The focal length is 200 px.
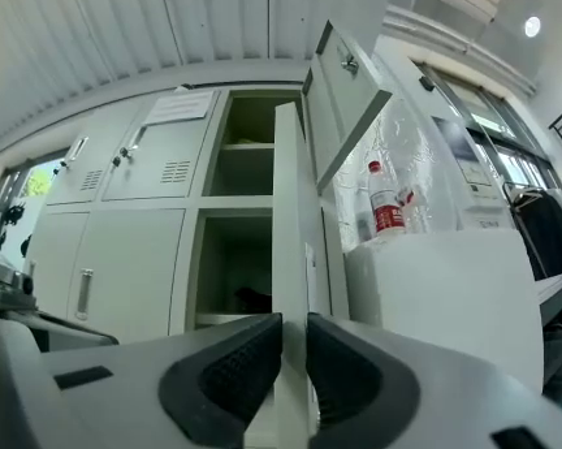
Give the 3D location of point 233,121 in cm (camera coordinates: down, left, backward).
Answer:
(-37.3, 17.8, -65.9)

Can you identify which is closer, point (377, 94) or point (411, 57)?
point (377, 94)

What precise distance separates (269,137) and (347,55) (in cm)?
50.8

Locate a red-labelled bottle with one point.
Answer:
(385, 197)

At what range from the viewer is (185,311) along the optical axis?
1.068 feet

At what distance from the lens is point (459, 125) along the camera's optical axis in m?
1.221

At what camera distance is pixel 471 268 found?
280mm

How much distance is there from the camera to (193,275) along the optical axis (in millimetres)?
362

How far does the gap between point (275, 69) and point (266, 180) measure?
119.9cm

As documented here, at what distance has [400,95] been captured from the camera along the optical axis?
1.333 metres

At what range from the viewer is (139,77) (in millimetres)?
1292

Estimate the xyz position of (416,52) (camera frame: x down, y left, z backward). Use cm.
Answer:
(-298.5, -231.4, -224.9)

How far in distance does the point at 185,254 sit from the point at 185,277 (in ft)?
0.149

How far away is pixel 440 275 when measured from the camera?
0.281m

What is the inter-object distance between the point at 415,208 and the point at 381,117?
427mm

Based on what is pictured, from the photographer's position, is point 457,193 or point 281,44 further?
point 281,44

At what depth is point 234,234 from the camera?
60.1 cm

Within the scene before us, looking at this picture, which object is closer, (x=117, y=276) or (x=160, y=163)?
(x=117, y=276)
